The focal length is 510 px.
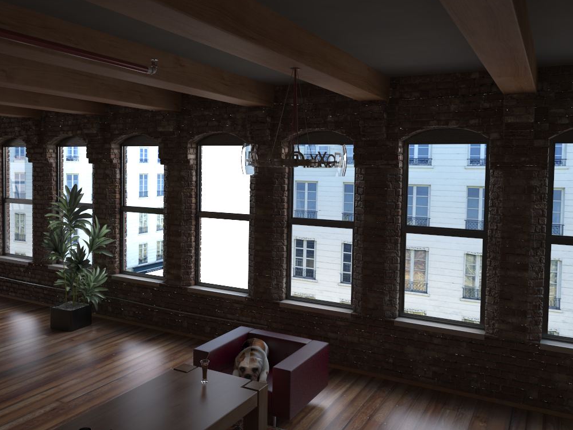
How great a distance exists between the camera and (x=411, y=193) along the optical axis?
580 cm

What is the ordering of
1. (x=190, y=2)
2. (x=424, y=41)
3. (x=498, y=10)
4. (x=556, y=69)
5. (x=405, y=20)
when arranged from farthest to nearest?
1. (x=556, y=69)
2. (x=424, y=41)
3. (x=405, y=20)
4. (x=190, y=2)
5. (x=498, y=10)

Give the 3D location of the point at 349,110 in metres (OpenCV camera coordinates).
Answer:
(0.72, -1.20, 5.82)

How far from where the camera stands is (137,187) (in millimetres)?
7748

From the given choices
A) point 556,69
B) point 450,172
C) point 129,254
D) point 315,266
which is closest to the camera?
point 556,69

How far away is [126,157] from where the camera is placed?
307 inches

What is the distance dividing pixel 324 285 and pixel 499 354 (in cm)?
208

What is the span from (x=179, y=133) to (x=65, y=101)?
5.46 ft

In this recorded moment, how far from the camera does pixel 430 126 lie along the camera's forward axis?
17.8 feet

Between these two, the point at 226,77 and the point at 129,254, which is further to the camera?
the point at 129,254

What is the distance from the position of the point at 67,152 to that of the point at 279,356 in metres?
5.35

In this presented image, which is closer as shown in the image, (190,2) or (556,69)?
(190,2)

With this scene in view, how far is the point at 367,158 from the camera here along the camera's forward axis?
576 centimetres

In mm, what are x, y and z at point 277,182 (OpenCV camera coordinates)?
(-112, -407, 6408)

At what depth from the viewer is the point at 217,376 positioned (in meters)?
4.50

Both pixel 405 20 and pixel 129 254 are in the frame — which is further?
pixel 129 254

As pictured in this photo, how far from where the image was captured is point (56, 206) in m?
6.98

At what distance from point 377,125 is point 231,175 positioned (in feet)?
7.49

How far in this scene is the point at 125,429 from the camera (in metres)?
3.58

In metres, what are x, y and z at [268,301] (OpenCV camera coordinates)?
(-0.23, 1.10, 6.57)

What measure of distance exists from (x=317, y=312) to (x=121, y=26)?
395cm

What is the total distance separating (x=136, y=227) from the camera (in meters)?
7.78

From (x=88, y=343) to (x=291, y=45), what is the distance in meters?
5.15
